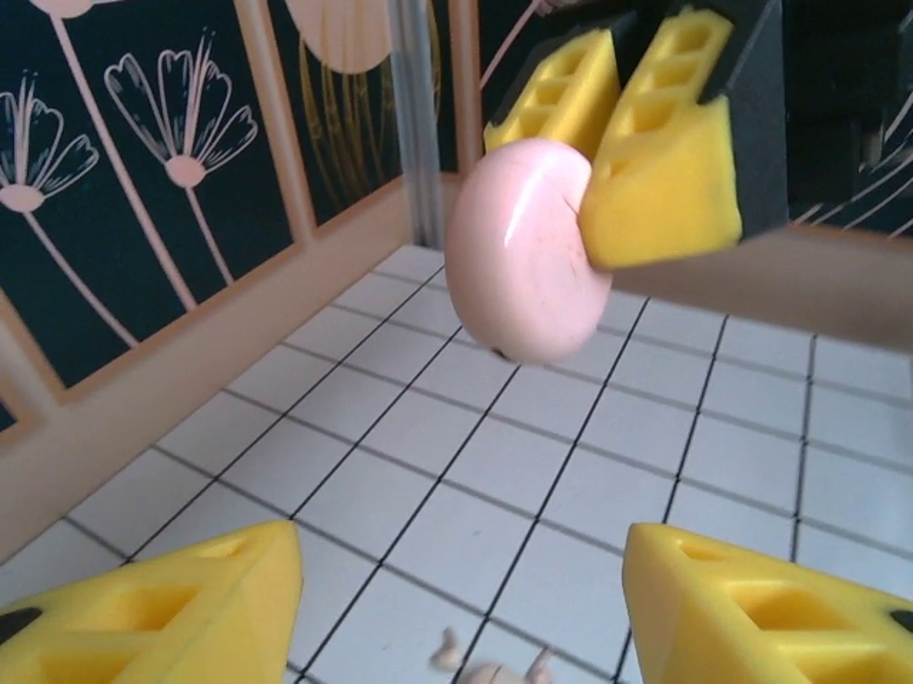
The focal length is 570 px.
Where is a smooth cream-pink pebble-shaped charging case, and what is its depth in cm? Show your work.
Location: (528, 292)
Edge pixels: (504, 145), (543, 364)
Apparent span = sqrt((543 - 504)^2 + (364 - 145)^2) = 222 px
Actual span ≈ 4.5 cm
Depth = focal length * actual span / apparent span = 570 * 4.5 / 222 = 11.6 cm
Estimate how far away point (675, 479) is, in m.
0.53
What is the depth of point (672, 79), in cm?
12.8
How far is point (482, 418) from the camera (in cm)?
60.5
